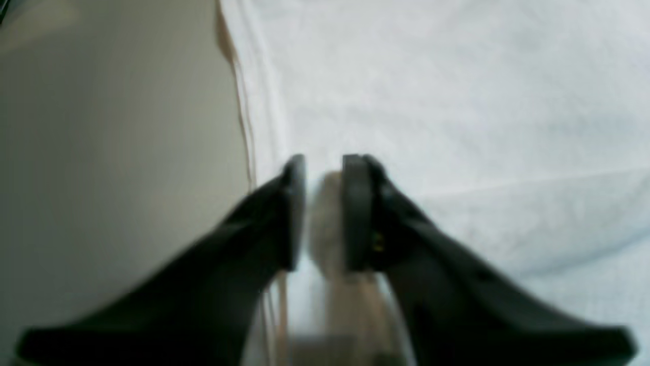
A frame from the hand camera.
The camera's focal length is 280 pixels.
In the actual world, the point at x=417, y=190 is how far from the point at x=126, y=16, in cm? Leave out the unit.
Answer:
25.4
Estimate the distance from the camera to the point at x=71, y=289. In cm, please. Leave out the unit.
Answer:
15.9
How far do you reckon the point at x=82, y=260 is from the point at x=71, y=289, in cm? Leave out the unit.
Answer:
1.7
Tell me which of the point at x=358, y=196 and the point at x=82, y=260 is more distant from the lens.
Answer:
point at x=82, y=260
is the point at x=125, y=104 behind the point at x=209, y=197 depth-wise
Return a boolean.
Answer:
True
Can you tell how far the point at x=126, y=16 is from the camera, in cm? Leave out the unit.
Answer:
21.2
